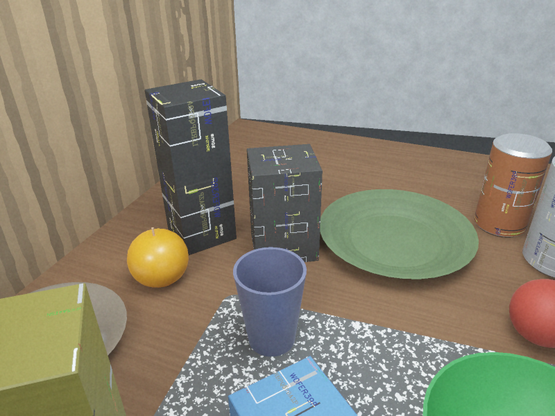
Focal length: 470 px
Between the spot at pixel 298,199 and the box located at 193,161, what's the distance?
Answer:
126 millimeters
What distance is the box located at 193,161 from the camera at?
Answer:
534 millimeters
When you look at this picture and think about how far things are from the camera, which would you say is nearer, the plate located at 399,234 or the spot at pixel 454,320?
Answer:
the spot at pixel 454,320
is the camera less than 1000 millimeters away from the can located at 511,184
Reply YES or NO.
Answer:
YES
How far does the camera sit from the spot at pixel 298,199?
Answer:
528 millimeters
